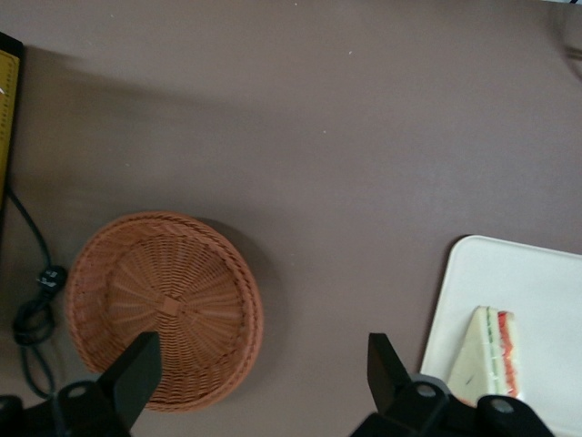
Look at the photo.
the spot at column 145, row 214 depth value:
47.8 centimetres
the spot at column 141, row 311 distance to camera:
54.0 centimetres
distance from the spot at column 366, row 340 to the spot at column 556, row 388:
27.3 centimetres
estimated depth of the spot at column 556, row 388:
50.1 centimetres
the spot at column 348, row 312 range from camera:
52.3 centimetres
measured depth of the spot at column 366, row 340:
52.4 centimetres
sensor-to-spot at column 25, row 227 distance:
56.2 centimetres
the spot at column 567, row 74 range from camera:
46.0 centimetres
